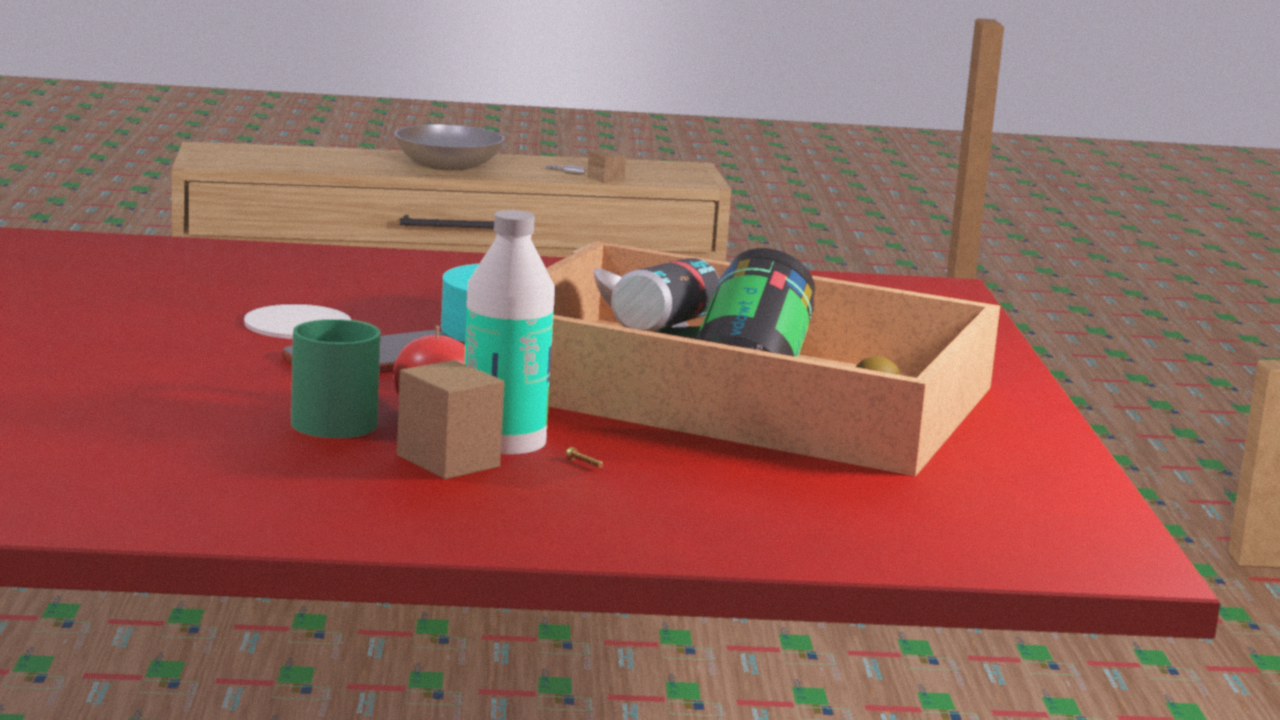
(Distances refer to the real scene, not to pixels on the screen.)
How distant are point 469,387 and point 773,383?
0.833 feet

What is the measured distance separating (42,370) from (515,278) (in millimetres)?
432

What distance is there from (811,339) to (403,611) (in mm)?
1068

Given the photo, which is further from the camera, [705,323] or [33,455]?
[705,323]

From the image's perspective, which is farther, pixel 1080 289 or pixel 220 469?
pixel 1080 289

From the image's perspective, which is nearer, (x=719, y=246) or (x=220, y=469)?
(x=220, y=469)

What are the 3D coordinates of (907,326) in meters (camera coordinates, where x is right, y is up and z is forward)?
(0.236, 0.030, 1.912)

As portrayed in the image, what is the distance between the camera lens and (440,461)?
5.250 ft

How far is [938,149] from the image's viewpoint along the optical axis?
20.032 feet

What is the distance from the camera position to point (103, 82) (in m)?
6.240

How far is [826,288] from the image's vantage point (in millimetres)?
1931

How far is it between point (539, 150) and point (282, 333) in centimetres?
385.6

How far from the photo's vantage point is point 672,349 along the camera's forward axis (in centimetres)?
172.5

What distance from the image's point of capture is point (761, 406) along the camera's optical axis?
1709 millimetres

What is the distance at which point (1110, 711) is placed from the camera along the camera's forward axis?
2697 millimetres

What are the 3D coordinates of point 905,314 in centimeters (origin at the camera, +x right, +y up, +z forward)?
(23.4, 4.0, 191.0)

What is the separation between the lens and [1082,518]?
161.0cm
